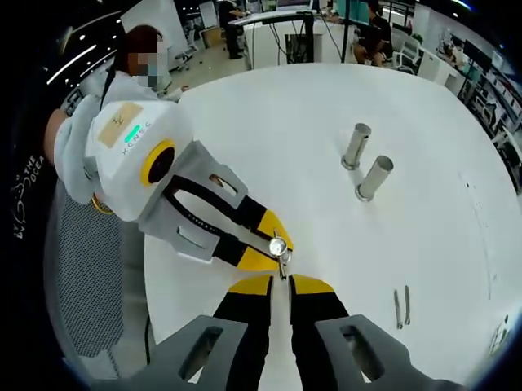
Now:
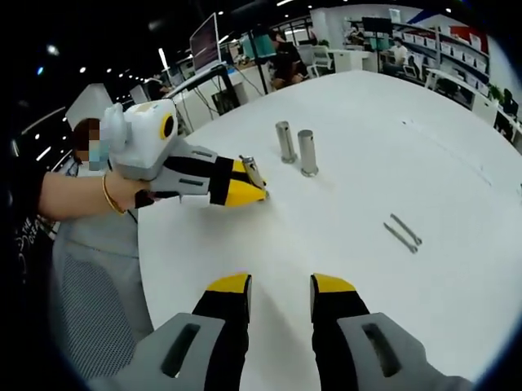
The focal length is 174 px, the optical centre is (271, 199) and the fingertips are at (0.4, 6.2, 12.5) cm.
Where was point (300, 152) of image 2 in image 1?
[367, 174]
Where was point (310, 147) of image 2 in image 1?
[380, 179]
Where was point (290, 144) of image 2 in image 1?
[360, 151]
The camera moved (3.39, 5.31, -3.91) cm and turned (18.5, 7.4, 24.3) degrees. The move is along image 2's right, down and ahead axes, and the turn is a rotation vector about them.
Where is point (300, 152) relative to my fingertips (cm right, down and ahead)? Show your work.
In image 1: (367, 174)
Lens distortion: too large to triangulate
Depth: about 22.0 cm
Right of the camera: about 3.7 cm
Down from the camera: about -6.1 cm
From the fingertips = (right, down, depth) - fingertips = (3.7, -6.1, 22.0) - (0.4, 6.2, 12.5) = (3.3, -12.3, 9.5) cm
Between the fingers? no
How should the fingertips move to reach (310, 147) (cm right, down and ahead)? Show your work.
In image 1: (380, 179)
Lens distortion: too large to triangulate
Depth: about 20.4 cm
Right of the camera: about 4.7 cm
Down from the camera: about -6.3 cm
From the fingertips = (right, down, depth) - fingertips = (4.7, -6.3, 20.4) - (0.4, 6.2, 12.5) = (4.3, -12.5, 7.9) cm
Between the fingers? no
